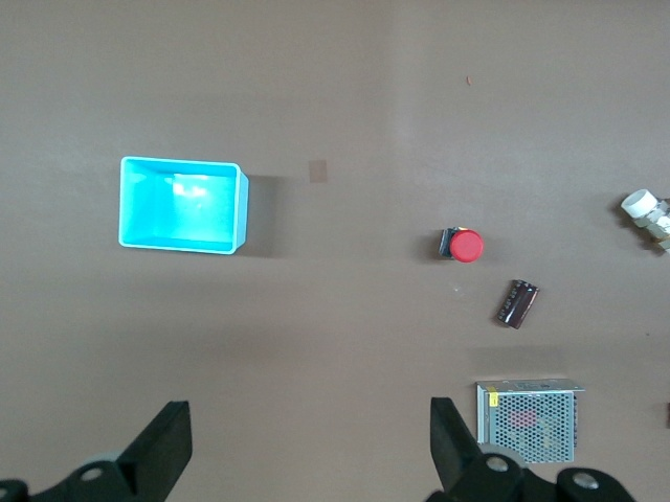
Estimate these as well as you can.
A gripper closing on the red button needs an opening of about 4 centimeters.
